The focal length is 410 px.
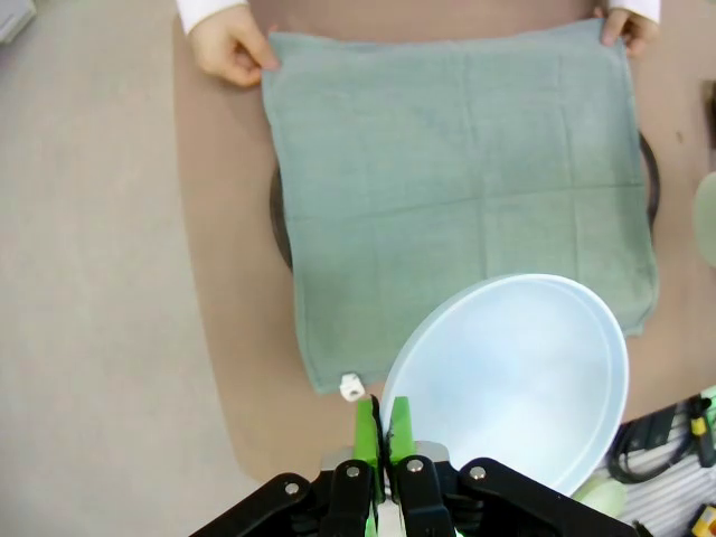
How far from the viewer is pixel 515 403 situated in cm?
15.7

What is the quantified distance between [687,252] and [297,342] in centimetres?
56.8

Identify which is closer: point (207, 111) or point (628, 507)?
point (207, 111)

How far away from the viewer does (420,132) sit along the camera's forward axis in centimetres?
38.8

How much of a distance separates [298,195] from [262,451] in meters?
0.283

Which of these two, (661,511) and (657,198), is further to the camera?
(661,511)

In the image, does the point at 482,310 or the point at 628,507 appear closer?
the point at 482,310

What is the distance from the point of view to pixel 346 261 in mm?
393

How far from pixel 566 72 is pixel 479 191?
20.8 cm

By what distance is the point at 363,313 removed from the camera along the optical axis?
39.9 centimetres

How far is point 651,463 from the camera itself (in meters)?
0.616

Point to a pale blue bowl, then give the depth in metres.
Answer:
(521,375), 0.155 metres

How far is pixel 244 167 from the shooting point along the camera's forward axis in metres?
0.386

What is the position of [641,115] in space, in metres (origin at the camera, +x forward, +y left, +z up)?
(0.428, -0.399, 0.223)

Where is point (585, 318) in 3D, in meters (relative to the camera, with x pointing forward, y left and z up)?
(0.149, -0.097, -0.017)

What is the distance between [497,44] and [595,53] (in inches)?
5.97

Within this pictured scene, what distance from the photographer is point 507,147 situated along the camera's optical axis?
39.7 cm

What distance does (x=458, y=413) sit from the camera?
0.154 m
